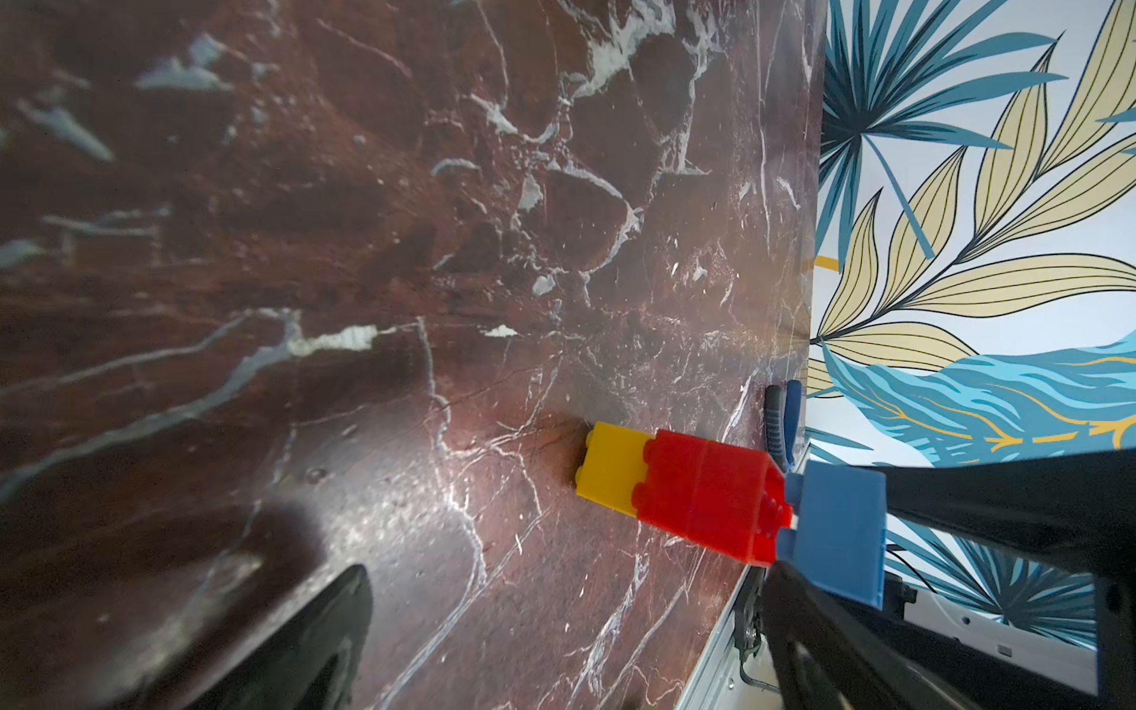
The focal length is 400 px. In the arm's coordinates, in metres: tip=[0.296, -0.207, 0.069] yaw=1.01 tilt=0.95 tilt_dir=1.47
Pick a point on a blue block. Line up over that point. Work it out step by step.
Blue block: at (838, 499)
Spot straight below the gripper: (437, 511)
Error right in the image ≈ 0.061 m
Error up in the image ≈ 0.010 m
Image right, in the arm's axes = (cos(yaw), sin(yaw)) = (cos(1.01), sin(1.01)) = (0.532, 0.847)
Image up, in the arm's axes = (-sin(yaw), cos(yaw)) = (-0.847, 0.532)
Move = error right * image right + error up * image up = 0.061 * (0.532, 0.847) + 0.010 * (-0.847, 0.532) = (0.024, 0.057) m
Goal = tip + move = (0.296, -0.207) + (0.024, 0.057) = (0.320, -0.150) m
Length of the move = sqrt(0.024^2 + 0.057^2) = 0.062 m
Lined up to begin with (within 0.02 m)? 0.062 >= 0.02, so no
